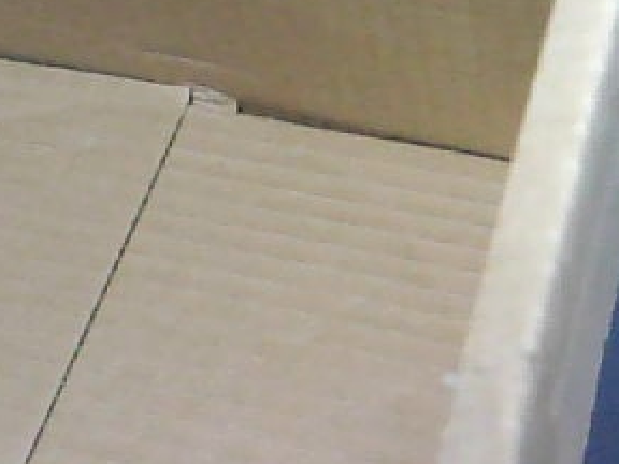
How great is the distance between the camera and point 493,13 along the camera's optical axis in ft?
0.927

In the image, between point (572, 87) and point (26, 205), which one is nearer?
point (572, 87)

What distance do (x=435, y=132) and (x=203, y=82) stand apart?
3.18 inches

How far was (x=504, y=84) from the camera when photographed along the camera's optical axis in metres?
0.314

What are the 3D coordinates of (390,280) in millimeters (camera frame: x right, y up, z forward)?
(25, -15, 330)

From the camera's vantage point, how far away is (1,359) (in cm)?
34.1

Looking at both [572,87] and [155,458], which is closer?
[572,87]

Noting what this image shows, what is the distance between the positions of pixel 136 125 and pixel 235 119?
0.034 meters

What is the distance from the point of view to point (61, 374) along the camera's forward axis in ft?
1.095

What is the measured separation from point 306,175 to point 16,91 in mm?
113

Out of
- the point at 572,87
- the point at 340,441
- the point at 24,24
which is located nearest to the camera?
the point at 572,87

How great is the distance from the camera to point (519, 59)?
0.299 metres

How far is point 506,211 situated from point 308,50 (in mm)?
230

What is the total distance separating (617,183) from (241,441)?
0.192 meters

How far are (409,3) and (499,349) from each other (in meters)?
0.208

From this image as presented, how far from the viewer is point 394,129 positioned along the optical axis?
0.348 metres

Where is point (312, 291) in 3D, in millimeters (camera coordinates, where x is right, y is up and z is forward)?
(1, -18, 330)

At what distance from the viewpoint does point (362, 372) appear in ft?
1.034

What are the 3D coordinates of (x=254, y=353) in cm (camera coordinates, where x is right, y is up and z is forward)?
(-1.7, -3.7, 32.3)

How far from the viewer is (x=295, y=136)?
1.173 ft

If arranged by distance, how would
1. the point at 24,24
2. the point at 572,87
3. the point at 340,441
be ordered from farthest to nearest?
the point at 24,24 > the point at 340,441 > the point at 572,87

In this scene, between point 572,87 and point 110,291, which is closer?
point 572,87

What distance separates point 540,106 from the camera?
0.108m
